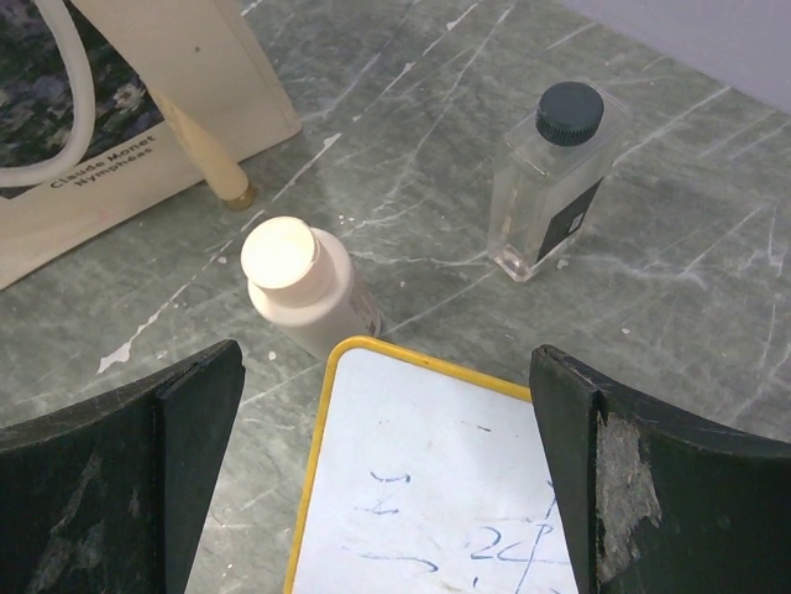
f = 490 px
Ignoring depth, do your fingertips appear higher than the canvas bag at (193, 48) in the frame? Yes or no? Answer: No.
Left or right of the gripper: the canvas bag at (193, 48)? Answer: Aligning the TCP with the canvas bag at (193, 48) requires a shift to the left.
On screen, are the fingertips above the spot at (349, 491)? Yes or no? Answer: Yes.
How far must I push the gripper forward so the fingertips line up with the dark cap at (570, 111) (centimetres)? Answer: The axial distance from the jaws to the dark cap at (570, 111) is 16.5 cm.
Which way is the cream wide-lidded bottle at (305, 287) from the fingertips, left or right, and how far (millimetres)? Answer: Lining my fingers up with the cream wide-lidded bottle at (305, 287) takes a sideways move of 56 mm to the left.
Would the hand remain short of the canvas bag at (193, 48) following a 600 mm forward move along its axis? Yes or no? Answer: no
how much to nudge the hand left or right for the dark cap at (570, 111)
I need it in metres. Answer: The sideways correction needed to align the end effector with the dark cap at (570, 111) is 0.094 m to the right.
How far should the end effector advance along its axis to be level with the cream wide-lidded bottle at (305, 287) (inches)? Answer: The fingertips would draw even with the cream wide-lidded bottle at (305, 287) after a forward move of 4.0 in.
